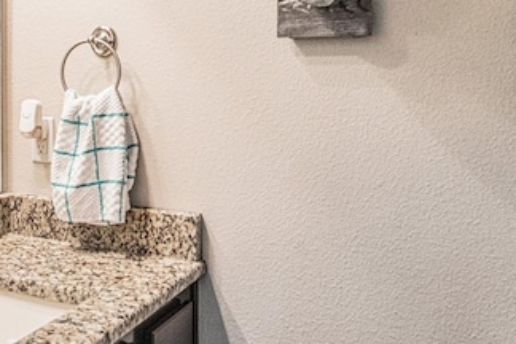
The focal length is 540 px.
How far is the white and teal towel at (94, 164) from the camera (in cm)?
131.1
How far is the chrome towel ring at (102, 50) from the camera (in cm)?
137.4
